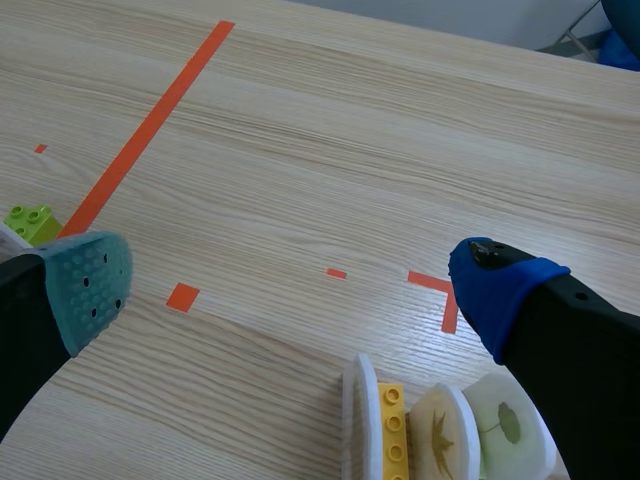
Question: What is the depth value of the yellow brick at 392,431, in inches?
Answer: ~9 in.

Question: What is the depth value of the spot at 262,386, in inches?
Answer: ~11 in.

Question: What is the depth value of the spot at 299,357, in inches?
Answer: ~11 in.

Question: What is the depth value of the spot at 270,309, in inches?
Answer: ~12 in.

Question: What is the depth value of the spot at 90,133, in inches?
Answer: ~15 in.

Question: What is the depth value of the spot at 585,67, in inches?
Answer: ~17 in.

